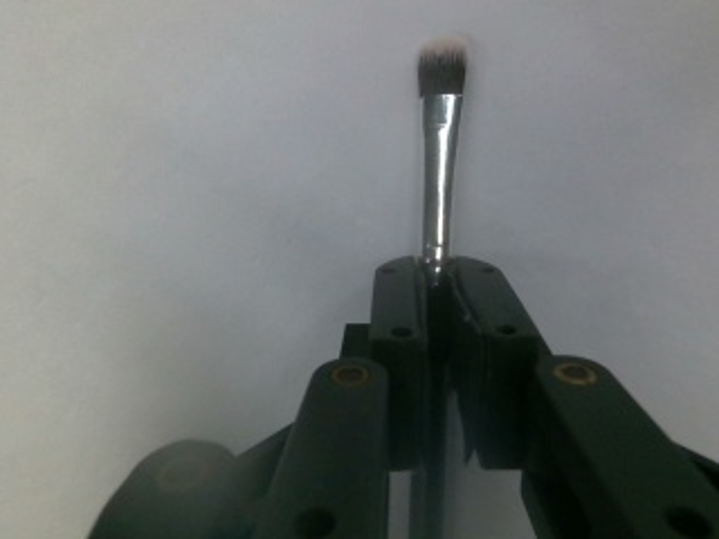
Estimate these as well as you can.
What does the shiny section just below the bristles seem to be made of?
It seems to be made of silvery metal.
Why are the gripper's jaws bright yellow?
They aren't yellow; they're black.
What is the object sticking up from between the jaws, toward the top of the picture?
A small makeup-style brush.
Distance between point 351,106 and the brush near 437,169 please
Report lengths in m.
0.023
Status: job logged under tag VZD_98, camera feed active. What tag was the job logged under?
VZD_98
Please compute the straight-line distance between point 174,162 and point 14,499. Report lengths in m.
0.088
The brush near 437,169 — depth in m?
0.104
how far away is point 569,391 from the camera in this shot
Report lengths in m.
0.062
